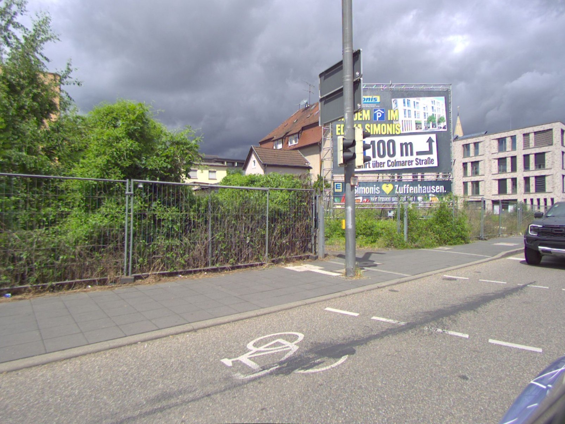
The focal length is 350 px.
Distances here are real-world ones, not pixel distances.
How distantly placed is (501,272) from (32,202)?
36.1 feet

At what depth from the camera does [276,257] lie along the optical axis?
925cm

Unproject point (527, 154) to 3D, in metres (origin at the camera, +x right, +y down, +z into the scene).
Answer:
(38.15, -8.73, 57.41)

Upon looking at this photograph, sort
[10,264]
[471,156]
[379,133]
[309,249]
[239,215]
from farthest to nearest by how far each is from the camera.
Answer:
[471,156]
[379,133]
[309,249]
[239,215]
[10,264]

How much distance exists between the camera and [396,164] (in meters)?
17.7

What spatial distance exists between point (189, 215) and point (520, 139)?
213ft

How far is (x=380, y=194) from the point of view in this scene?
17.6m

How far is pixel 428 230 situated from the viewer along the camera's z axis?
14402 mm

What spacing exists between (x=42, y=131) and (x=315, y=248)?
747cm

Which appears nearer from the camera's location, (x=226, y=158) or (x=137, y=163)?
(x=137, y=163)

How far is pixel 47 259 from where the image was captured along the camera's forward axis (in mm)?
5933

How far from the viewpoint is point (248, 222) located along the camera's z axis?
864cm

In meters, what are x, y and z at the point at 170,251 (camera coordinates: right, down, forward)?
(-2.39, 0.81, 7.33)

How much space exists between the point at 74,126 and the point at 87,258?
14.9 feet

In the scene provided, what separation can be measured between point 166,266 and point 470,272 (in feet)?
23.1

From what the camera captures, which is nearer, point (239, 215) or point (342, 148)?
point (342, 148)

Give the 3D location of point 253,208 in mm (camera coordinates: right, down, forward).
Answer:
(-767, -89, 8994)

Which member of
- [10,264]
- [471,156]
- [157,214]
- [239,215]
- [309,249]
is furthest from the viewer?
[471,156]

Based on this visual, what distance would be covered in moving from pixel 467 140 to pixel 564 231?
62.5 meters

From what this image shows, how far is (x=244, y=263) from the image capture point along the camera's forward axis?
8457mm

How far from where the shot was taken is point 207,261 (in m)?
8.00

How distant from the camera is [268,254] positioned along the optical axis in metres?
9.09

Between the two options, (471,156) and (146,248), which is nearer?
(146,248)
